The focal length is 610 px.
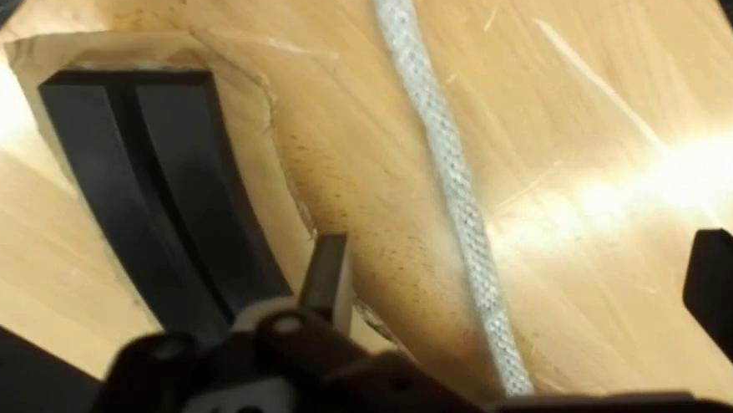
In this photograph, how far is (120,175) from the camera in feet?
0.86

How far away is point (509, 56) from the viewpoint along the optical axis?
0.30m

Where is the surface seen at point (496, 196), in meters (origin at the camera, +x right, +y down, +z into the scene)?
(0.073, -0.006, 0.337)

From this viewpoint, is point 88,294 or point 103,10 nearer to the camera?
point 103,10

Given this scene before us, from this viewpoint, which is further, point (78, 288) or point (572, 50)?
point (78, 288)

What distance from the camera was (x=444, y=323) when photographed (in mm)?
376

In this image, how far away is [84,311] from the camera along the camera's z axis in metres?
0.38

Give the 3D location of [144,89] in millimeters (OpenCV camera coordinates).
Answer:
(-85, -45, 251)

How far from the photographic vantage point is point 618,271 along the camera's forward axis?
35.8 cm

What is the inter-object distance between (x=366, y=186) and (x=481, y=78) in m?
0.08

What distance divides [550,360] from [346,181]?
0.618 feet

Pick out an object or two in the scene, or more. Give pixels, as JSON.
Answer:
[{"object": "thick grey-white rope", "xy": [450, 156]}]

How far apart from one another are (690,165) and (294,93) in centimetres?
21.5

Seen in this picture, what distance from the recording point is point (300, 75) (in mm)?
308

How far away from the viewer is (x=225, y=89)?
28.7 cm

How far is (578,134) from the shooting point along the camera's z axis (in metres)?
0.32

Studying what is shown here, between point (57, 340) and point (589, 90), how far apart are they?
34.5 centimetres
